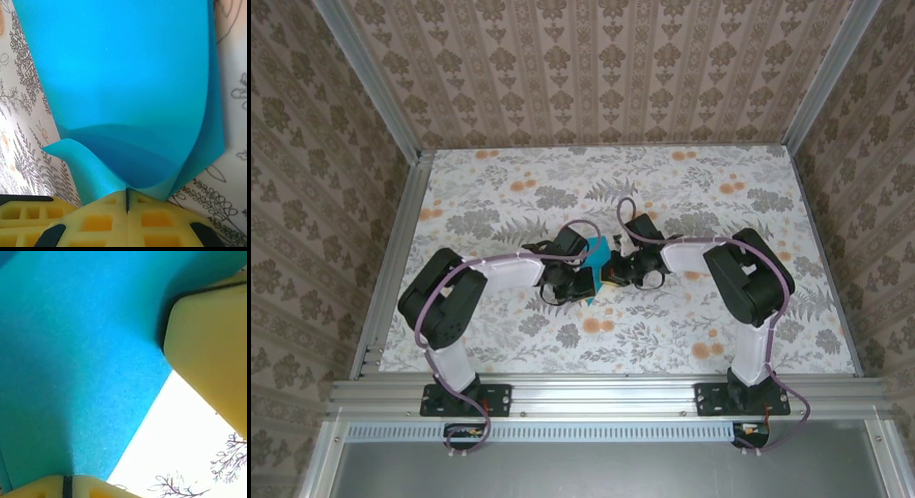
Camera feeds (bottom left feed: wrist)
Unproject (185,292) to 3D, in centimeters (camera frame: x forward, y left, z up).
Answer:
(9.0, -1.4, 1.9)

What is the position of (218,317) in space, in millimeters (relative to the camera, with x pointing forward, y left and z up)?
(76, -18, 11)

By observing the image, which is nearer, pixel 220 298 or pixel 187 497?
pixel 220 298

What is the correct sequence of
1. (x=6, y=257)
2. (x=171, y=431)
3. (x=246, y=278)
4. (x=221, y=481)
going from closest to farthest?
(x=6, y=257)
(x=246, y=278)
(x=171, y=431)
(x=221, y=481)

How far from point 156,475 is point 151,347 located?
1.71 inches

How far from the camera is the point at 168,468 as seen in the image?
0.12 meters

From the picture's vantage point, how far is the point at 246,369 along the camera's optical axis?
0.07m

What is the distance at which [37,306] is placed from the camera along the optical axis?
0.224ft

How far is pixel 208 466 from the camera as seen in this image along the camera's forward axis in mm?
130

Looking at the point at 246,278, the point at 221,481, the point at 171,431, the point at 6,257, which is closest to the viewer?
the point at 6,257

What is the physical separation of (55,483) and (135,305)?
0.142 ft

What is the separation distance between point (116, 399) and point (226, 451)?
0.06m

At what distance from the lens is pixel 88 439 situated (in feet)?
0.30

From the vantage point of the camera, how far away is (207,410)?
11.7 cm

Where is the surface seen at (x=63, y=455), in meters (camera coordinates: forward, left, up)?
(0.088, 0.014, -0.019)

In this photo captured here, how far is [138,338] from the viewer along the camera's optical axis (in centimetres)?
8.7

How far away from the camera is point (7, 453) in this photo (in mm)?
78

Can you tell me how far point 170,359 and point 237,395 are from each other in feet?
0.06

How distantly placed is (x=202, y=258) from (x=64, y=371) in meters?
0.04

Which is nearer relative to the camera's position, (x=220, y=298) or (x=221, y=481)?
(x=220, y=298)

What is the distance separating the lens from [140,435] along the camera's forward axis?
0.10 metres

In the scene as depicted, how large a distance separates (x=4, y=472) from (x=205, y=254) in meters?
0.07

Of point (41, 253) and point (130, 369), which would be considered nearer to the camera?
point (41, 253)
